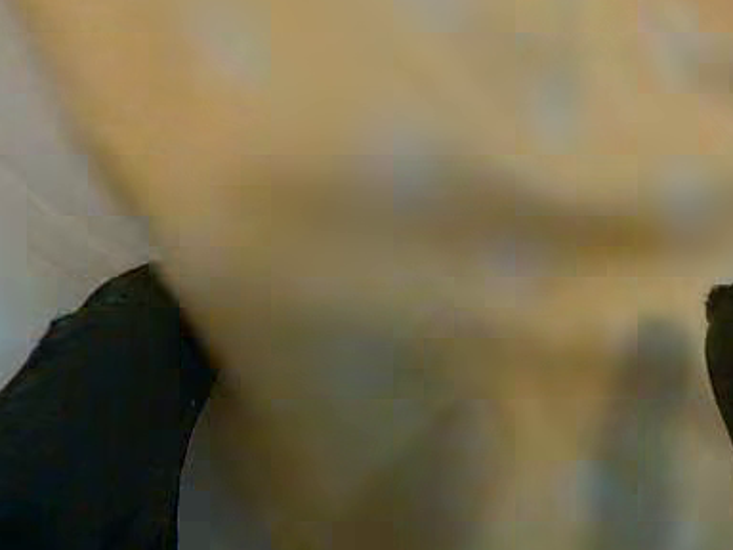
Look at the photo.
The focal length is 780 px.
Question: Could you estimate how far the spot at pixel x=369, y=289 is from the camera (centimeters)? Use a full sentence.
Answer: The distance between the lens and the spot at pixel x=369, y=289 is 9.9 centimeters.

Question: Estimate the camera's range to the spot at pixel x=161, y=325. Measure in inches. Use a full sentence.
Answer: The spot at pixel x=161, y=325 sits 3.4 inches from the camera.

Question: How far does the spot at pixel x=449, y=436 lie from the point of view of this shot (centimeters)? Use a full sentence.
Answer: Looking through the camera, the spot at pixel x=449, y=436 is about 11.5 centimeters away.

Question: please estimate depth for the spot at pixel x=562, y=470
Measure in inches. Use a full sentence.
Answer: The range from the camera to the spot at pixel x=562, y=470 is 4.8 inches.

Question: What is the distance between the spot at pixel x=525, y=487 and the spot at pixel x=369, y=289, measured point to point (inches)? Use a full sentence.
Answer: Measured in 3D, the distance from the spot at pixel x=525, y=487 to the spot at pixel x=369, y=289 is 1.8 inches.

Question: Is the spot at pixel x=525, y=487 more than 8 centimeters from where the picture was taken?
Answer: yep

